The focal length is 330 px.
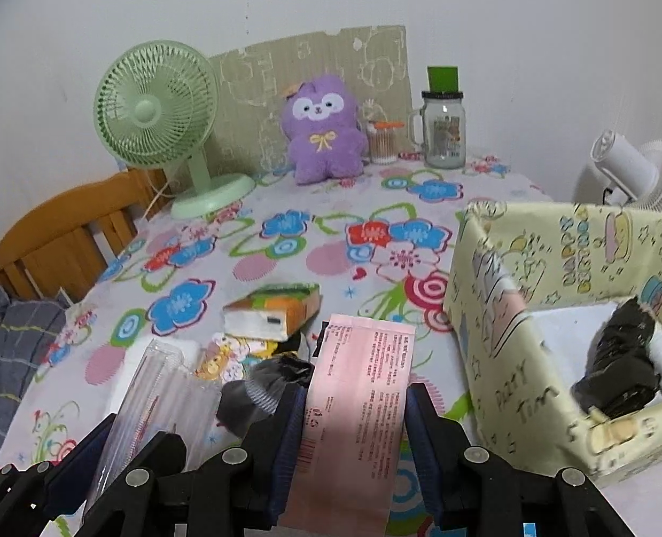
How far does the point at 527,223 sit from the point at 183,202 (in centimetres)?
56.9

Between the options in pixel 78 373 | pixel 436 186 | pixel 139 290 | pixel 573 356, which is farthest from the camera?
pixel 436 186

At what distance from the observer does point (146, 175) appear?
2.097 ft

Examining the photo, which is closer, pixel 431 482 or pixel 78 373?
pixel 431 482

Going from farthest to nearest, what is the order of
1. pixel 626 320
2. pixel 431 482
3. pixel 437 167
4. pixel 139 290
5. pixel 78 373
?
pixel 437 167 → pixel 139 290 → pixel 78 373 → pixel 626 320 → pixel 431 482

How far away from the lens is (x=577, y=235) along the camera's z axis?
0.18m

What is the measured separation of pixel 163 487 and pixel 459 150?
0.58 metres

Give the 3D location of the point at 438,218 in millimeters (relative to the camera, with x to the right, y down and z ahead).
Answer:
(130, -63, 385)

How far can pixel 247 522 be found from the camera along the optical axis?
2.35 inches

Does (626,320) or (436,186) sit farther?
(436,186)

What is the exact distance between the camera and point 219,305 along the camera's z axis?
314 millimetres

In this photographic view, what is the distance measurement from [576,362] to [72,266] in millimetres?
1125

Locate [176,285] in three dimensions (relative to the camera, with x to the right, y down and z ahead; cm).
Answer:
(-18.7, 1.6, 36.7)

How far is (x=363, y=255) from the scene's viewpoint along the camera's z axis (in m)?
0.34

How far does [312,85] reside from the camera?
0.57m

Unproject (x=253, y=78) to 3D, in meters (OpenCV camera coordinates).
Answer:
(-0.162, -0.392, 0.581)

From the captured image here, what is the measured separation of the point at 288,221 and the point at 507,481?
41.7 centimetres

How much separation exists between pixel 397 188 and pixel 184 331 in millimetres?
361

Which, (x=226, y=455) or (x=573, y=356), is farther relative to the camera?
(x=573, y=356)

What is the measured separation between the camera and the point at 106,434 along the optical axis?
3.93 inches

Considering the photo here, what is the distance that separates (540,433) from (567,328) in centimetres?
16.5

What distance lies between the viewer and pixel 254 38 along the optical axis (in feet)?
1.74

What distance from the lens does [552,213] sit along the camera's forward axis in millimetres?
175
